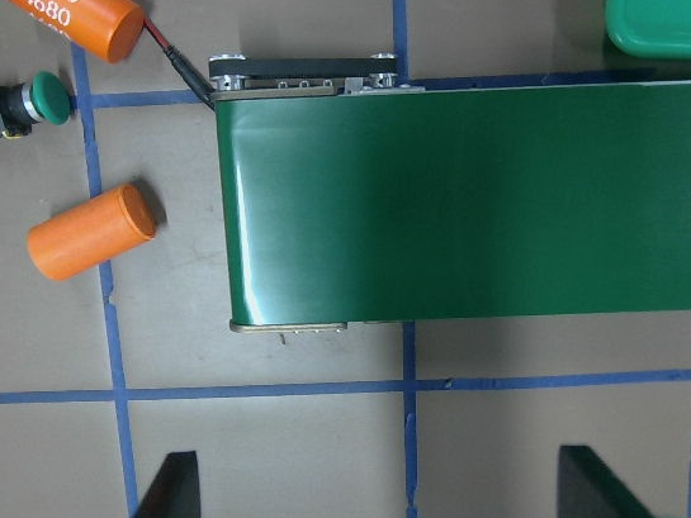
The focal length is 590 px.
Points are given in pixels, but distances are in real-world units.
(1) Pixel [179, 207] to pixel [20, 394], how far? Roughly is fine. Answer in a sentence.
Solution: My estimate is 21 cm.
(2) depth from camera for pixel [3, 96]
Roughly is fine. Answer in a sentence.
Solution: I'd say 41 cm.
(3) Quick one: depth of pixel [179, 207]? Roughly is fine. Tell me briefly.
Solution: Roughly 46 cm from the viewpoint.
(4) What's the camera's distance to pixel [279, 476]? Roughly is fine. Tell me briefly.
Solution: Depth: 50 cm.
